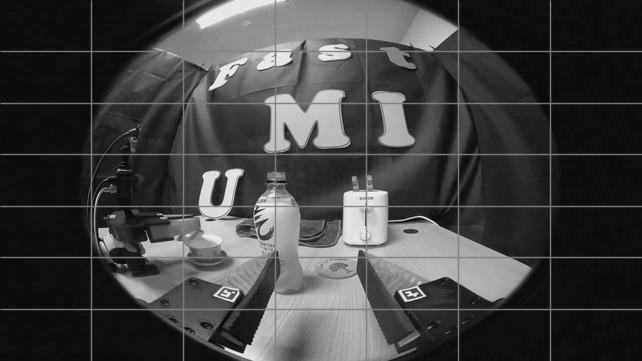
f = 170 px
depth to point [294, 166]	65 cm.
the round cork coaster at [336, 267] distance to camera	28 cm.
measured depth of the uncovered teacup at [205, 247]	22 cm.
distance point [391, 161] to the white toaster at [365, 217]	33 cm.
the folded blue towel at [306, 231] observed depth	48 cm.
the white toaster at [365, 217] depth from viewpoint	38 cm.
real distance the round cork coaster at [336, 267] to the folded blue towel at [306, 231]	22 cm.
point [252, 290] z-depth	7 cm.
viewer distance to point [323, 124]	61 cm.
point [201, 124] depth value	70 cm.
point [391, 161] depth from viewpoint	58 cm.
